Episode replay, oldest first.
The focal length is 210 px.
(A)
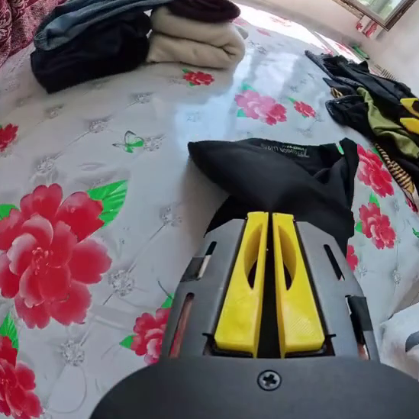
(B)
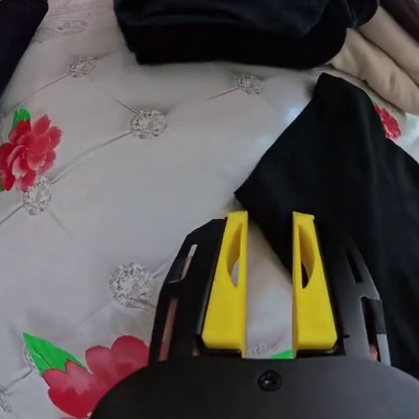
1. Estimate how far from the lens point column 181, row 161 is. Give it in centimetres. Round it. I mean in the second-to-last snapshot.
32 cm
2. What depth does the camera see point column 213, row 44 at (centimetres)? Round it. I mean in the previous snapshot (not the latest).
44 cm
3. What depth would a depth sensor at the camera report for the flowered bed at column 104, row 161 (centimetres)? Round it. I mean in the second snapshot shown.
15 cm
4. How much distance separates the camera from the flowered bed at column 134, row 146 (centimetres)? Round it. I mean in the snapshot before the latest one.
32 cm
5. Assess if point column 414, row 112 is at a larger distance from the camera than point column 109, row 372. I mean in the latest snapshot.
Yes
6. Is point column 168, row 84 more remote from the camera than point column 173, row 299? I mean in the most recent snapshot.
Yes
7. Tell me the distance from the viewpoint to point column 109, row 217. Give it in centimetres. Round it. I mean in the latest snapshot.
15 cm
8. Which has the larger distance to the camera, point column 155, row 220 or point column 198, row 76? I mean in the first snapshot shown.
Point column 198, row 76
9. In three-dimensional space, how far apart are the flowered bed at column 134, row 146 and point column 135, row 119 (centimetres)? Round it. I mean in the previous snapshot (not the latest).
6 cm
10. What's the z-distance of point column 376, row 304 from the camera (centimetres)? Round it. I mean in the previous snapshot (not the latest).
26 cm
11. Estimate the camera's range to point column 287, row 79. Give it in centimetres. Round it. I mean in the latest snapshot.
21 cm
